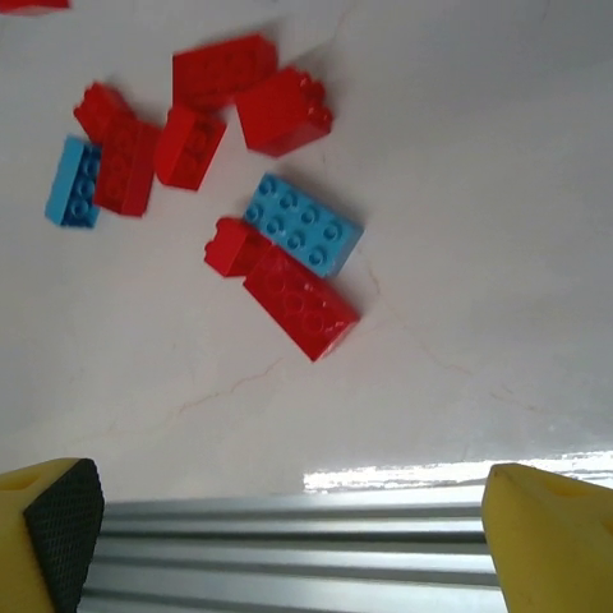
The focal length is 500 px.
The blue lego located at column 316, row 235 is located 19.5 cm from the end effector's fingertips.
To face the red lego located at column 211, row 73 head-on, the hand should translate 4.7 cm left and 6.3 cm up.
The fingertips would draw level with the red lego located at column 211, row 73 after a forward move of 25.8 cm.
